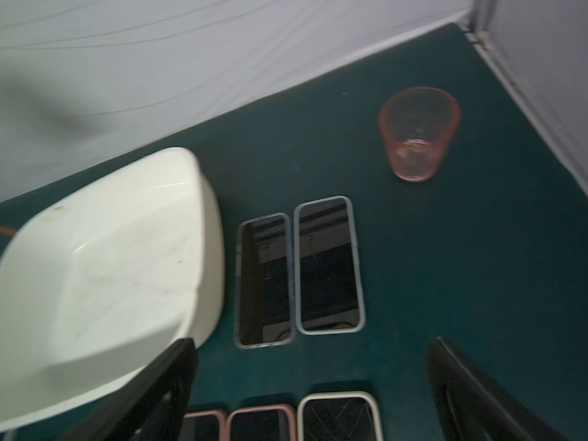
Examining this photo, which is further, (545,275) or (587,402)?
(545,275)

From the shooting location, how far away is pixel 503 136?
0.945ft

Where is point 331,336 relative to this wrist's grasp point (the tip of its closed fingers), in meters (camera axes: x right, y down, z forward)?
(0.036, 0.067, 0.170)

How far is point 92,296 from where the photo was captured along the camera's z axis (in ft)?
1.340

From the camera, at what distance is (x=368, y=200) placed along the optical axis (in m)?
0.314

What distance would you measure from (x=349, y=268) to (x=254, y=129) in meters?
0.295

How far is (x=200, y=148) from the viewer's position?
0.479 metres

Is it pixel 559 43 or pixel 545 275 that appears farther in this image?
pixel 559 43

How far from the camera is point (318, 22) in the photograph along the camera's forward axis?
395 mm

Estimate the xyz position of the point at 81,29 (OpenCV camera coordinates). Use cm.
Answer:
(-33.3, -27.9, 39.6)

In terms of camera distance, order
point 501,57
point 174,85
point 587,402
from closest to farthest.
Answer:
point 587,402 → point 501,57 → point 174,85

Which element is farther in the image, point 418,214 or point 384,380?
point 418,214

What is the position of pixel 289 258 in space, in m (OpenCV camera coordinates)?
(-0.004, 0.045, 0.314)

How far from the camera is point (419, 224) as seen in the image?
0.281 metres

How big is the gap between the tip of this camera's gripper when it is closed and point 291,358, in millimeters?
197

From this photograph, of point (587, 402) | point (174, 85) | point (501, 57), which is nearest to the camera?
point (587, 402)

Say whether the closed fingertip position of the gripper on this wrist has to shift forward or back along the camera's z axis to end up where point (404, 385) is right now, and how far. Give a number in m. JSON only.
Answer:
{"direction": "forward", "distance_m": 0.133}

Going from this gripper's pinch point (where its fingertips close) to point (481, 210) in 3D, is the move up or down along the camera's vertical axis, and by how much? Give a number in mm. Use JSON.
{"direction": "up", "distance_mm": 59}

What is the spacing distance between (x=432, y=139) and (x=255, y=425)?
0.324 m

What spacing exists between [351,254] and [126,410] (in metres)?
0.249

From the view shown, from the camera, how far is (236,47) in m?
0.422

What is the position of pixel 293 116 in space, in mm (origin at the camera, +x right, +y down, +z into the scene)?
(0, -170, 430)

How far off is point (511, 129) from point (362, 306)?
271 millimetres

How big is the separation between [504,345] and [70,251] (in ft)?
2.093

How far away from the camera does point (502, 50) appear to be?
0.343 m

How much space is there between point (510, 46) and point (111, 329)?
0.685 m

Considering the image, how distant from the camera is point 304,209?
1.104 feet
